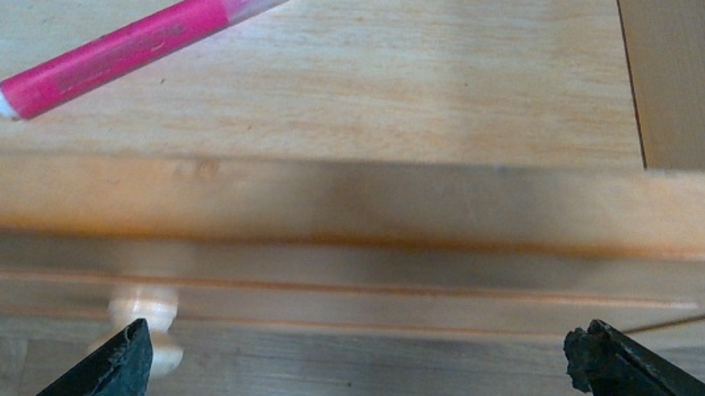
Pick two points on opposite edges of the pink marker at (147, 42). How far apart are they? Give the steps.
Actual span ≈ 1.6 cm
Endpoints: (138, 21), (155, 59)
Span in pixels = √((155 − 138)² + (59 − 21)²) = 42 px
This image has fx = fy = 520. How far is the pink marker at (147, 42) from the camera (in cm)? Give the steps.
Depth = focal length × actual span / span in pixels = 520 × 1.6 / 42 = 19.8 cm
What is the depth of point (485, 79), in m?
0.204
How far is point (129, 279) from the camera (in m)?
0.115
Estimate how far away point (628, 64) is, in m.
0.204
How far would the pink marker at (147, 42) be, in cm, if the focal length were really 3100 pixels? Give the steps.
Depth = focal length × actual span / span in pixels = 3100 × 1.6 / 42 = 118.1 cm
